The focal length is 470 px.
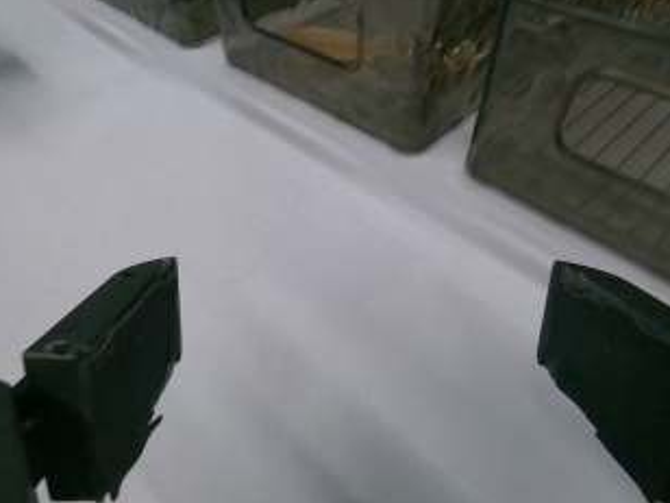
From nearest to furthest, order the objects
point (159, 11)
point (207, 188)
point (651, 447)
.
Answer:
1. point (651, 447)
2. point (207, 188)
3. point (159, 11)

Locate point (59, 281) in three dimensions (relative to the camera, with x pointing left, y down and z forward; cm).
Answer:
(10.7, 1.2, 17.9)

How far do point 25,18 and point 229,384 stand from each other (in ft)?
1.201

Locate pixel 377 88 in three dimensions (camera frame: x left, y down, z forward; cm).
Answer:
(-1.9, -7.3, 21.2)

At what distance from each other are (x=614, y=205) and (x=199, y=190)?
0.165m

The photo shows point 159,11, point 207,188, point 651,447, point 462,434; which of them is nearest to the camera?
point 651,447

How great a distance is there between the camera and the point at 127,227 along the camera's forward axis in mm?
197

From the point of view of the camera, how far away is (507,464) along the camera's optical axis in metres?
0.132

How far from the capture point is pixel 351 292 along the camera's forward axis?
0.564 feet

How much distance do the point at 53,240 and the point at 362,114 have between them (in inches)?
5.88

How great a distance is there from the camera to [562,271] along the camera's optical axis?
92 millimetres

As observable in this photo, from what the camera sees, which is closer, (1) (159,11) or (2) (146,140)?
(2) (146,140)

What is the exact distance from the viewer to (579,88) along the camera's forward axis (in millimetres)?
157

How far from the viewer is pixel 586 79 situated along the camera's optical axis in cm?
15.4

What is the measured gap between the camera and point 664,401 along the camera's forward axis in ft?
0.227

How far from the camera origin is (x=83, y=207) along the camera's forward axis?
20.6cm

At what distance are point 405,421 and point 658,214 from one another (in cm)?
10.8

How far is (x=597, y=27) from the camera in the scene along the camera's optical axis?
0.467ft

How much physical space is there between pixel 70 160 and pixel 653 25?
0.355 metres

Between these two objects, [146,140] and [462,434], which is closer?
[462,434]

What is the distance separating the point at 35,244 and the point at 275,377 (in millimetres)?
122

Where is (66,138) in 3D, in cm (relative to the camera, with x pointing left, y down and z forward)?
(14.2, -6.0, 24.2)

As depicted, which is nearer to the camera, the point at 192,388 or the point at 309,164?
the point at 192,388
